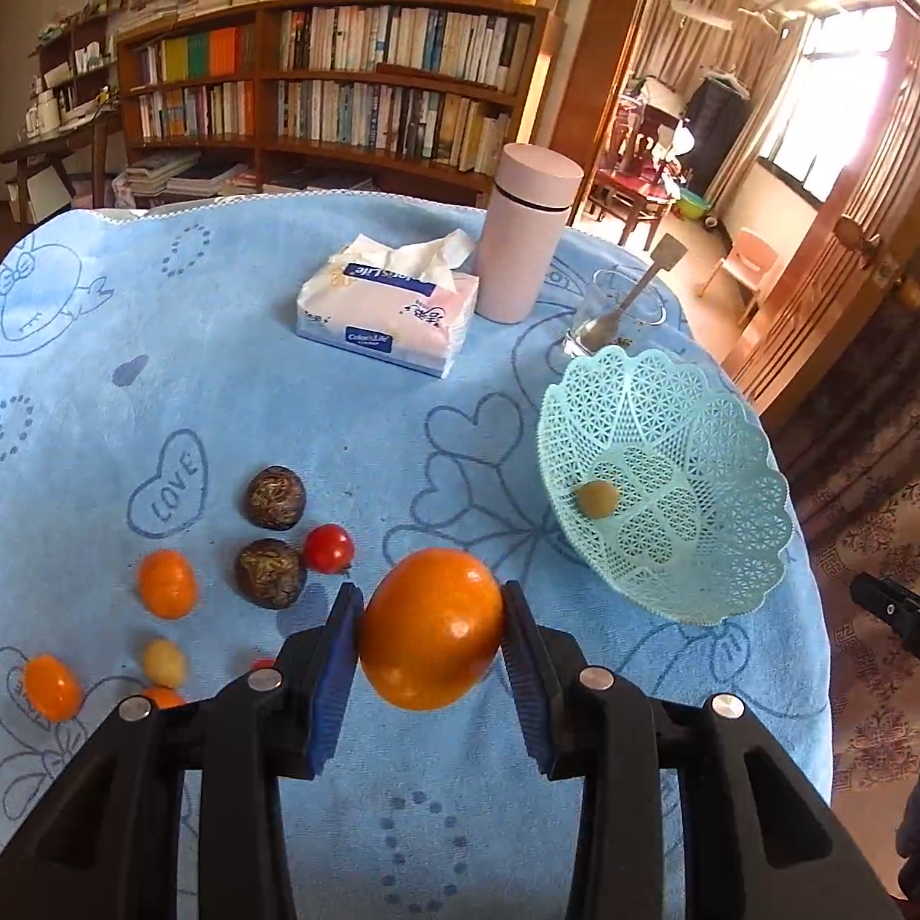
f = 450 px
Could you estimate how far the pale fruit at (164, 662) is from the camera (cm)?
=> approximately 19.7 centimetres
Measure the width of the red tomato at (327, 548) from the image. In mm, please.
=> approximately 30 millimetres
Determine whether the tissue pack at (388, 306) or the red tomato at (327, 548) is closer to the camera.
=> the red tomato
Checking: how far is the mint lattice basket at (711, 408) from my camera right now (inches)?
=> approximately 12.4 inches
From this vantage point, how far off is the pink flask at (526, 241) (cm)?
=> approximately 31.3 centimetres
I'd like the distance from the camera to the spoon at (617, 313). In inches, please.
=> approximately 12.6 inches
